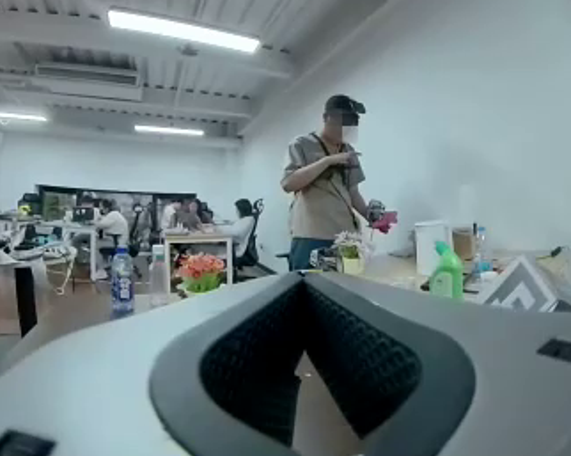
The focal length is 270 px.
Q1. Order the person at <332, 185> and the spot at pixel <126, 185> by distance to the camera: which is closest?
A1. person at <332, 185>

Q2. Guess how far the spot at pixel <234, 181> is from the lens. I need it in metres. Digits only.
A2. 5.43

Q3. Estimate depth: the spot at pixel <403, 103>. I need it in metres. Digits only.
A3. 1.74

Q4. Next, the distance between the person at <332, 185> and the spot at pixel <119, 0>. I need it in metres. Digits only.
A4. 2.70

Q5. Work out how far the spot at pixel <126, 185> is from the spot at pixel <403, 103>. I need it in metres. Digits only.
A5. 4.92

